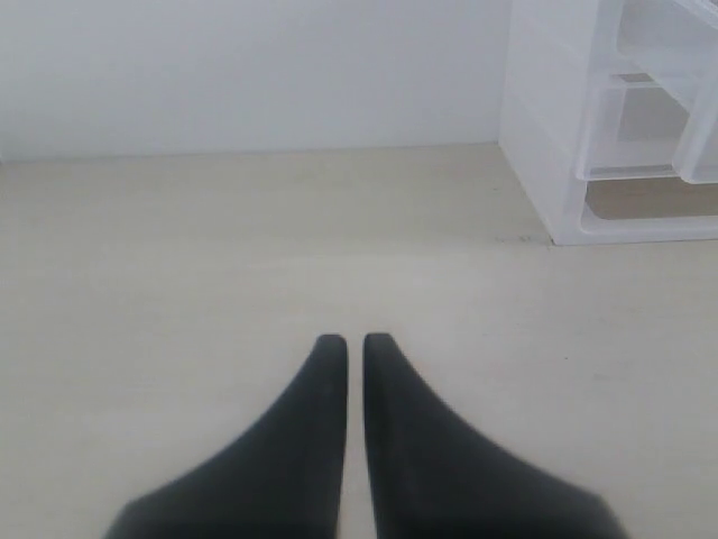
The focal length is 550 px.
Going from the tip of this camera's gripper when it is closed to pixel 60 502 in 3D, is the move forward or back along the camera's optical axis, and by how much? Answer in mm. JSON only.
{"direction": "forward", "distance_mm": 175}

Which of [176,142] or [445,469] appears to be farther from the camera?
[176,142]

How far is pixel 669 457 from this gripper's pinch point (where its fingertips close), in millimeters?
260

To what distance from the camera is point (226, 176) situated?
2.046 feet

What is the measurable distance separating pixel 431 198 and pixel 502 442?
0.959 ft

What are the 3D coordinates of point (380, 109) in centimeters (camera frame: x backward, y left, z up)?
(-64.2, -2.8, 15.7)

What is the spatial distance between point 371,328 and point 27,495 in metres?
0.225

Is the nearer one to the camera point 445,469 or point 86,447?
point 445,469

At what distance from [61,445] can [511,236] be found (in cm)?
37.3

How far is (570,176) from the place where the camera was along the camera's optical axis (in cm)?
46.0

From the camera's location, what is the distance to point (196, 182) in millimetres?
613

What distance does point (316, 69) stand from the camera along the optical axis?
617 millimetres

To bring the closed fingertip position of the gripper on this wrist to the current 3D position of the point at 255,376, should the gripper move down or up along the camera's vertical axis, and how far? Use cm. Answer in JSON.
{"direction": "down", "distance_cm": 5.5}

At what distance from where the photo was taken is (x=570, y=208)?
46.9 cm

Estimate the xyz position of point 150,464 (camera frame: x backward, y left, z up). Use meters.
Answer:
(-0.312, 0.115, -0.123)

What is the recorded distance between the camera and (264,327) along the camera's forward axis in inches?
15.93

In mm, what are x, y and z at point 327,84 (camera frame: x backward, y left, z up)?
(-626, 34, 181)

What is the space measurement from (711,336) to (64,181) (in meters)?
0.639

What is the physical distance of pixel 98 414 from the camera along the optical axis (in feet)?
1.127

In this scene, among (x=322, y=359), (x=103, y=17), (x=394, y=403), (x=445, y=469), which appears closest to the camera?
(x=445, y=469)

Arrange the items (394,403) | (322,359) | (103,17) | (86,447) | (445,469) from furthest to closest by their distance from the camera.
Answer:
(103,17) → (86,447) → (322,359) → (394,403) → (445,469)

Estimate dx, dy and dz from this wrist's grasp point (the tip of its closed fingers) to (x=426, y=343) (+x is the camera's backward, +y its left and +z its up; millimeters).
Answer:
(-262, -47, -36)

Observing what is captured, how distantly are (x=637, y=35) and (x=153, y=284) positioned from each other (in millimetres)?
406

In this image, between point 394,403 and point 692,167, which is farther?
point 692,167

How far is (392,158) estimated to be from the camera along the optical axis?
2.109 feet

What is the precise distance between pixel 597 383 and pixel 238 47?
0.485m

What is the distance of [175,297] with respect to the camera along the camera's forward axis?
1.441 feet
